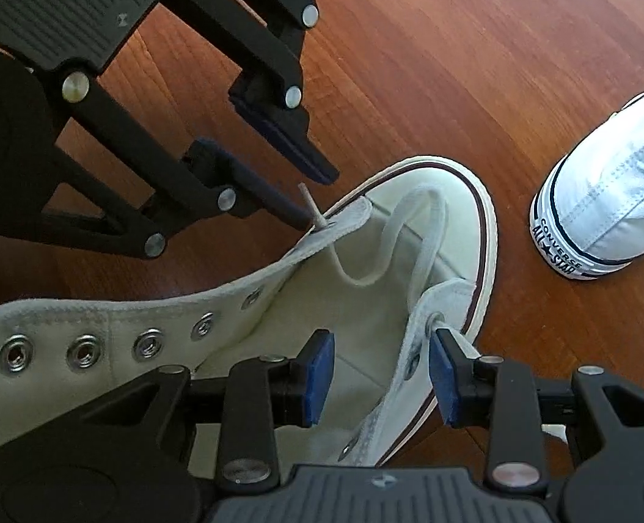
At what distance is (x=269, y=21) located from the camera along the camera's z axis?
126 millimetres

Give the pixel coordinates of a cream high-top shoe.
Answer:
(275,312)

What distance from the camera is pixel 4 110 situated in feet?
0.258

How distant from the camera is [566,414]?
0.281 feet

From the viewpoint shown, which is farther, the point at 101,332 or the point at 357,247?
the point at 357,247

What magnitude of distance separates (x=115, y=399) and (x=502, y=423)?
0.241 ft

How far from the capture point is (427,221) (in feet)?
0.582

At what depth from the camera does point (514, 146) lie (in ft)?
0.813

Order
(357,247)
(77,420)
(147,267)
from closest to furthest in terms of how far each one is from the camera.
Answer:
(77,420), (357,247), (147,267)

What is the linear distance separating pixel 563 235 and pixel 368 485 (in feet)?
0.604

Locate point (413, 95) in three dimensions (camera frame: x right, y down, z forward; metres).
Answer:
(0.054, -0.100, 0.258)

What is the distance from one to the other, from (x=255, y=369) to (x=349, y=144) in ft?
0.564

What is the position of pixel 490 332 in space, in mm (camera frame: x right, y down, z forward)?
(81, 35, 210)

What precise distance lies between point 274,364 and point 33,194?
0.070 metres

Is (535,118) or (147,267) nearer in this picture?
(147,267)

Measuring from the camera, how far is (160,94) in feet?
0.834

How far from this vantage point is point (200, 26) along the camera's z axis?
10.8 cm

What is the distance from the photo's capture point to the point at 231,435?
0.072 metres
